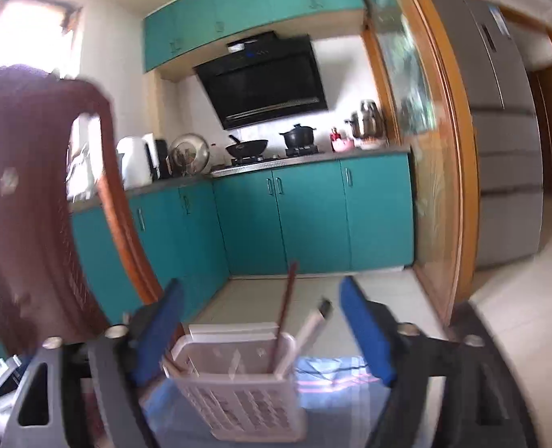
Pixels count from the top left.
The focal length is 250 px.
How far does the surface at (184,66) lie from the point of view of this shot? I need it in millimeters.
Depth: 1706 millimeters.
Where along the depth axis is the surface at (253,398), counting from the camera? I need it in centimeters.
Roughly 22.3 centimeters.
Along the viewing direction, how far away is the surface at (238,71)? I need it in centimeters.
158.3 centimeters, roughly.
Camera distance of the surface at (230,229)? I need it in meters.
Somewhere near 1.671 meters.
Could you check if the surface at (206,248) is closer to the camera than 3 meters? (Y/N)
Y
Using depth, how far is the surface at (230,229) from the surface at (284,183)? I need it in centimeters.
Just about 48.4 centimeters.
